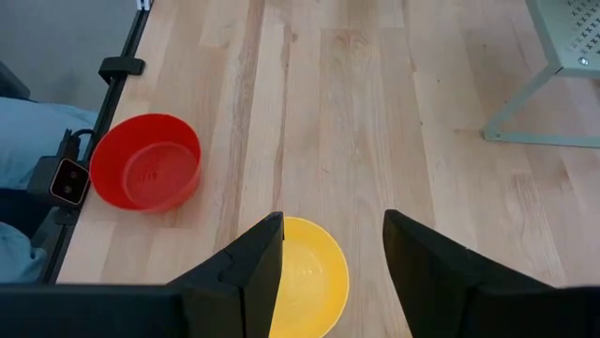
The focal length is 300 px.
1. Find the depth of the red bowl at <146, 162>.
379 mm
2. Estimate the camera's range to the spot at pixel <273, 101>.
426 mm
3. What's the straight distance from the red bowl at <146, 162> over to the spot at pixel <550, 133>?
548 mm
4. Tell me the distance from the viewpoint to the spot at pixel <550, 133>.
421 mm
